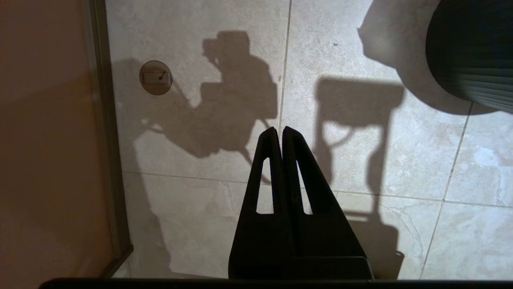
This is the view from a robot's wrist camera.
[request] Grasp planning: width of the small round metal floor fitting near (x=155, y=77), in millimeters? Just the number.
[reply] 57
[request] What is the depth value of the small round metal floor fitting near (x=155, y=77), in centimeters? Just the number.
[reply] 45.4
